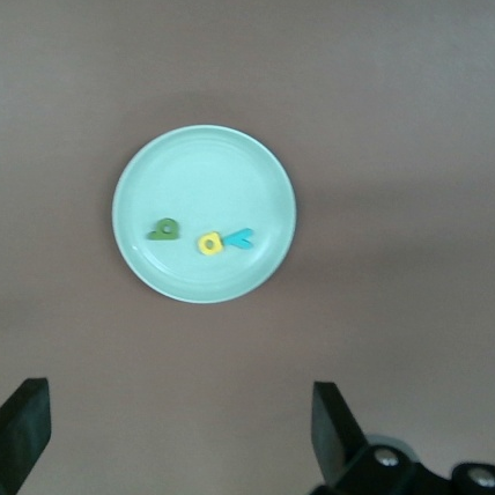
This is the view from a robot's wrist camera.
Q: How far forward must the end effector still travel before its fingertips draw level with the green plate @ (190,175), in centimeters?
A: Approximately 34.6 centimeters.
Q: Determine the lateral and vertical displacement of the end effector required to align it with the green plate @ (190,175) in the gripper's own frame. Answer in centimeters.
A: 1.3 centimeters to the left and 7.9 centimeters up.
